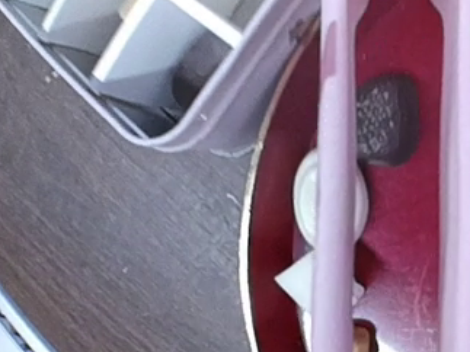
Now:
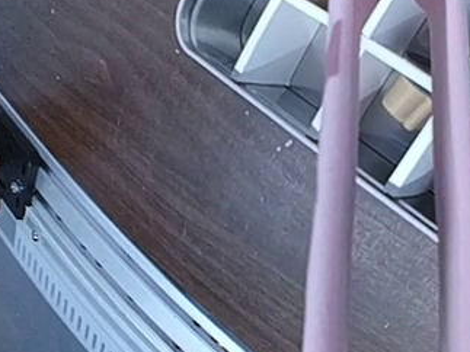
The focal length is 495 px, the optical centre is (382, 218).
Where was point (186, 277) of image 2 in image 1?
out of view
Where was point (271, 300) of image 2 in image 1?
[29, 243]
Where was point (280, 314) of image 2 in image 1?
[35, 259]
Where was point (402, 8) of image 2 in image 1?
out of view
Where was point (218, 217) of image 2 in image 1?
out of view
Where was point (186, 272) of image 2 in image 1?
out of view
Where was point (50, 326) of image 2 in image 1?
out of view
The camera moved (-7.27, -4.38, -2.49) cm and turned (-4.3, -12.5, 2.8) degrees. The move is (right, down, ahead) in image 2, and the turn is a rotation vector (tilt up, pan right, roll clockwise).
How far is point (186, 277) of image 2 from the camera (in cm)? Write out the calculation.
Same point in image 1: out of view, so can't triangulate
Estimated depth ≈ 30.2 cm
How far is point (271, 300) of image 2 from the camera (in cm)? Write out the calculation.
Same point in image 1: (29, 243)
Lens distortion: too large to triangulate
Estimated depth ≈ 27.9 cm
